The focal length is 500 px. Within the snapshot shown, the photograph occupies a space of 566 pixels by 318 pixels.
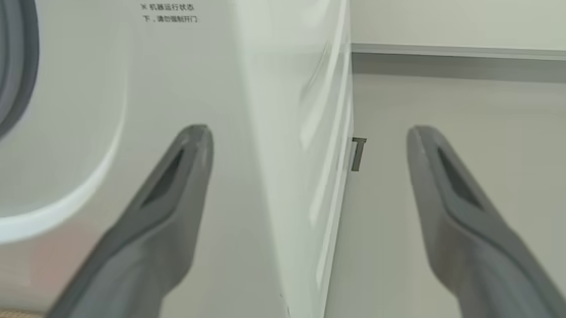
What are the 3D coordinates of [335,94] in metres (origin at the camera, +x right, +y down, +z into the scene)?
(0.064, -0.083, 0.622)

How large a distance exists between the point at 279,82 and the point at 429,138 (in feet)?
0.763

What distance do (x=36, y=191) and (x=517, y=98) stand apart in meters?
0.825

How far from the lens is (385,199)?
2.456 ft

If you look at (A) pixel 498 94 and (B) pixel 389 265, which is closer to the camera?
(B) pixel 389 265

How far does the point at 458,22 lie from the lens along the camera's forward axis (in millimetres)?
877

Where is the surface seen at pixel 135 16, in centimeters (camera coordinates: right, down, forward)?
(-7.7, -7.4, 25.4)

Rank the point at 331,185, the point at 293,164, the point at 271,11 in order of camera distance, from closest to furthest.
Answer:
the point at 271,11, the point at 293,164, the point at 331,185

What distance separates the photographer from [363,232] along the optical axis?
70.3 cm

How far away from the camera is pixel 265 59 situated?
29.5cm

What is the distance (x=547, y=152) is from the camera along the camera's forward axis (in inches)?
31.10

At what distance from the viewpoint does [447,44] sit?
2.977ft

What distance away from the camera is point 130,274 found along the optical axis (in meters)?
0.074

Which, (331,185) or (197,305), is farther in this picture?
(331,185)

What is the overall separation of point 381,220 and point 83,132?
47.5cm

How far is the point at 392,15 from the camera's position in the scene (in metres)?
0.896

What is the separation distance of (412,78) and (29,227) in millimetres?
784

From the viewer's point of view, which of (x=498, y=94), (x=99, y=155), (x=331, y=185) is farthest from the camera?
(x=498, y=94)

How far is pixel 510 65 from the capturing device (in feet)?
3.260

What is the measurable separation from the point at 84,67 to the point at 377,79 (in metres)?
0.771

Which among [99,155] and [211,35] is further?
[99,155]

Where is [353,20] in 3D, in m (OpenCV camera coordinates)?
(0.129, -0.262, 0.920)

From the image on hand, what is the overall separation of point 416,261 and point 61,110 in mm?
486
